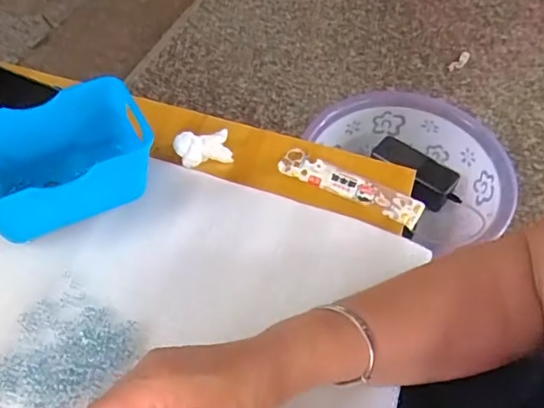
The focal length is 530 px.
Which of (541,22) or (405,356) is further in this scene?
(541,22)

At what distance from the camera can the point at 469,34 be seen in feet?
4.526

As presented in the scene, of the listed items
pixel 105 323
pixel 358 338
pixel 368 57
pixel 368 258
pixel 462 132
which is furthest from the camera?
pixel 368 57

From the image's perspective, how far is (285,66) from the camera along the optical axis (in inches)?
51.92

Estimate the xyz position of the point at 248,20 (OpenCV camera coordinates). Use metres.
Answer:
(-0.063, -0.491, 1.415)

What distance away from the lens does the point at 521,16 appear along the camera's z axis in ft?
4.670

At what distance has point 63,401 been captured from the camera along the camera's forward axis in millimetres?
356

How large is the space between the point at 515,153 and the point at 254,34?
0.691 meters

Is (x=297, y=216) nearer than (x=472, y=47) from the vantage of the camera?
Yes

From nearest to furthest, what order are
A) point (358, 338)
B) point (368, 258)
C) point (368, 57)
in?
point (358, 338), point (368, 258), point (368, 57)

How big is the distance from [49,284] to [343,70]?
105.4 centimetres

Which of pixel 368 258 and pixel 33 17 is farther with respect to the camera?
pixel 33 17

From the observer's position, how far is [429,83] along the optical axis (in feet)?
4.231

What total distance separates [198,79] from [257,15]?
290mm

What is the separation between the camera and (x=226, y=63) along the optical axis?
1.326 meters

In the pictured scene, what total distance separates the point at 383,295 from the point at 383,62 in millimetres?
1059

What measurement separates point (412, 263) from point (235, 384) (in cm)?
20.6

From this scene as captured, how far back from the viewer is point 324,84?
127.9cm

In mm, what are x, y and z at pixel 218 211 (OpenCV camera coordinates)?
(-46, 6, 452)

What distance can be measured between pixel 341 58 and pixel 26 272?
108.6 centimetres

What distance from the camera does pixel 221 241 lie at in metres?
0.441

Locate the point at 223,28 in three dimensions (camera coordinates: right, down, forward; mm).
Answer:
(-128, -463, 1386)

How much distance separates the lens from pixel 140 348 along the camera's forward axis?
1.263ft
